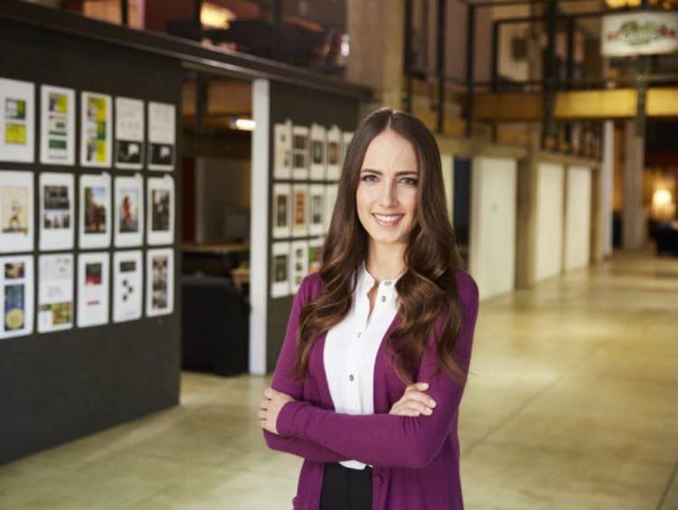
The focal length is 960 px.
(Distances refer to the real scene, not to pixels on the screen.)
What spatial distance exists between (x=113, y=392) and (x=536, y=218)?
11454mm

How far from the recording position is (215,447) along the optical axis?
20.8ft

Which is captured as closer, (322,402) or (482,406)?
(322,402)

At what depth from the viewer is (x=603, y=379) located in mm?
8844

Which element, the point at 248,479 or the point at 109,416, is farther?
the point at 109,416

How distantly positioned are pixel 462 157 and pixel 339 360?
12406 mm

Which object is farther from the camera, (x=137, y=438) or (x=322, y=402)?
(x=137, y=438)

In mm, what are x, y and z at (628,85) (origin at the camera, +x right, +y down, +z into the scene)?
(4893, -2862, 16203)

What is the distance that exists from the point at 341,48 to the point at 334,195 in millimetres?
2262

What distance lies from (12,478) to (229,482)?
1.26m

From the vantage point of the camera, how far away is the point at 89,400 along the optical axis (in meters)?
6.57

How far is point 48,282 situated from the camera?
621cm

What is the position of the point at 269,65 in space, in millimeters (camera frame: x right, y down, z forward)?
(-604, -1655, 8383)

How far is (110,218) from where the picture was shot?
6.74 meters

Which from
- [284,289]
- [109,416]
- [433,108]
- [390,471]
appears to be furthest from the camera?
[433,108]

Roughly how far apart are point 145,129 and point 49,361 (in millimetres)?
1866

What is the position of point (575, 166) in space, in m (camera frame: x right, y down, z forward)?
(5.14, -1.92, 20.88)

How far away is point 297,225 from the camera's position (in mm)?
9367

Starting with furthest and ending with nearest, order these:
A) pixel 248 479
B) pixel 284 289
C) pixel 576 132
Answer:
pixel 576 132 > pixel 284 289 > pixel 248 479

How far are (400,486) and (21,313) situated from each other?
4421mm

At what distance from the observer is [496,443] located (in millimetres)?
6523

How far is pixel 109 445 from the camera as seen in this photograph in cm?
634

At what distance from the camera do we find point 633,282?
1812 centimetres
